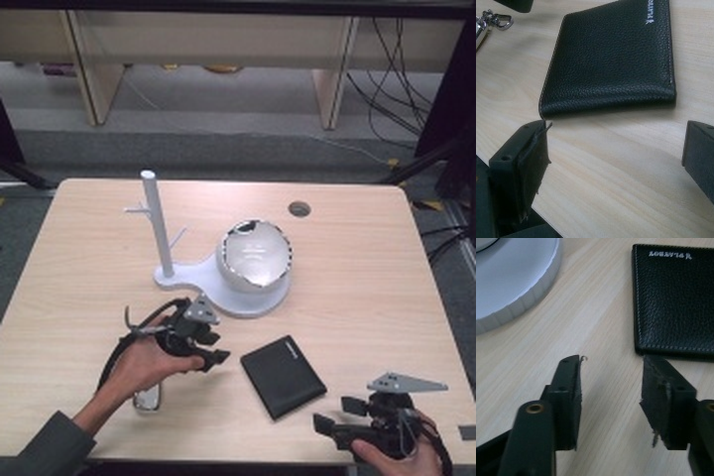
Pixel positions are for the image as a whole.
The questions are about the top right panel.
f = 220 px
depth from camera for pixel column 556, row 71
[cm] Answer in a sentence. Relative to the camera, pixel column 556, row 71 sits at a depth of 17.6 cm.
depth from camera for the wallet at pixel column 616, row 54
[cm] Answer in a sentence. Relative to the camera, the wallet at pixel column 616, row 54 sits at a depth of 15.8 cm.
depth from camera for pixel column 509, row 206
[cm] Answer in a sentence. Relative to the camera, pixel column 509, row 206 sits at a depth of 6.6 cm.
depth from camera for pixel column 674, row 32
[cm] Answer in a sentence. Relative to the camera, pixel column 674, row 32 sits at a depth of 16.7 cm.
